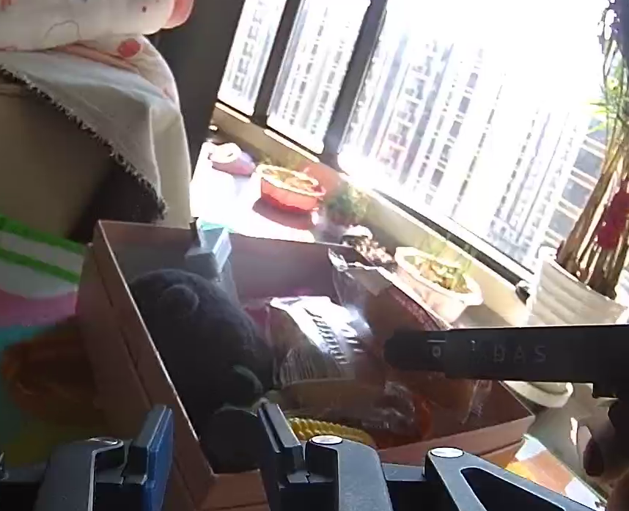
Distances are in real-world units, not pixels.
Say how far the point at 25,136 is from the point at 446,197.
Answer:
2276 mm
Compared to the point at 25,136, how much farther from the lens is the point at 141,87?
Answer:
66 mm.
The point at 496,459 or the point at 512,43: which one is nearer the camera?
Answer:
The point at 496,459, I think.
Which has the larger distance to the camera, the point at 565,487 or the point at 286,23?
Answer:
The farther one is the point at 286,23.
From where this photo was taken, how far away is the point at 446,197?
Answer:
Estimated at 2475 mm.
